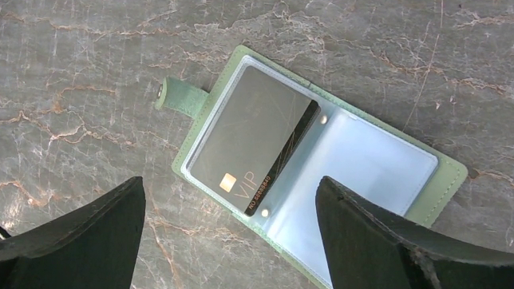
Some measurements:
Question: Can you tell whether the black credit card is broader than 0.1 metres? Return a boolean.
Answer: false

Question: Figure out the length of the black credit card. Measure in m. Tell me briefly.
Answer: 0.084 metres or so.

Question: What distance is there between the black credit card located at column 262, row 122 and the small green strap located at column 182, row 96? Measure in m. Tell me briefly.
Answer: Just about 0.058 metres.

